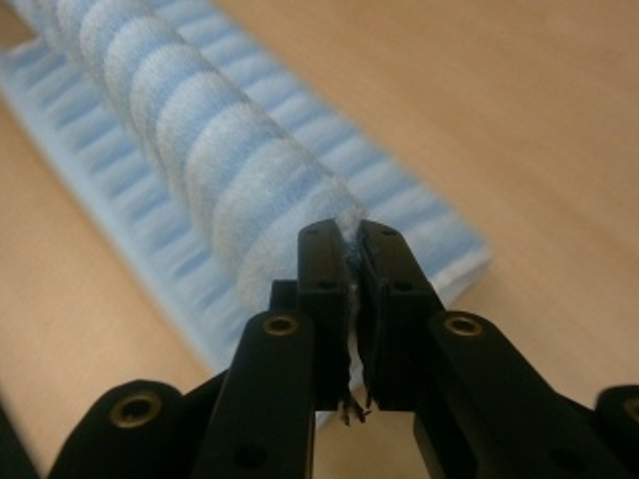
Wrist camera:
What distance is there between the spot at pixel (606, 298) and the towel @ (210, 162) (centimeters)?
17.7
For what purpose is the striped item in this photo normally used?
Drying or wiping things
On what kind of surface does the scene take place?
A light wood-coloured tabletop
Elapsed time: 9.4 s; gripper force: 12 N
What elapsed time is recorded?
9.4 s
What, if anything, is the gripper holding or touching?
The gripper is pinching part of a blue and white striped cloth.
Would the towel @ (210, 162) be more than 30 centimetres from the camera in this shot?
No
